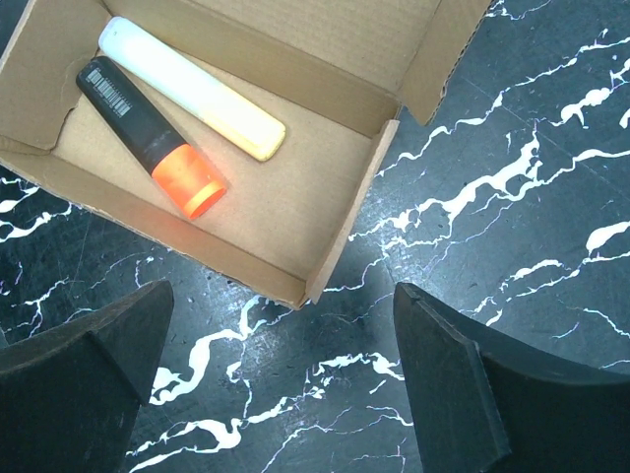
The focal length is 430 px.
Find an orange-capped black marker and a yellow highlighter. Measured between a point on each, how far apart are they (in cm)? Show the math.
Orange-capped black marker: pixel (174, 165), depth ≈ 22.9 cm
Yellow highlighter: pixel (143, 54), depth ≈ 23.4 cm
Gap in the image plane ≈ 6.5 cm
Depth gap = 23.4 − 22.9 = 0.5 cm
Total distance = √(gap in the image plane² + depth gap²) = √(6.5² + 0.5²) = 6.5 cm
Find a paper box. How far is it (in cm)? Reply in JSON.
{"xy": [328, 59], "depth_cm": 18.7}
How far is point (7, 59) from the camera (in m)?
0.20
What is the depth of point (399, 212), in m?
0.24
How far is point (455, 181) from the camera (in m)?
0.24
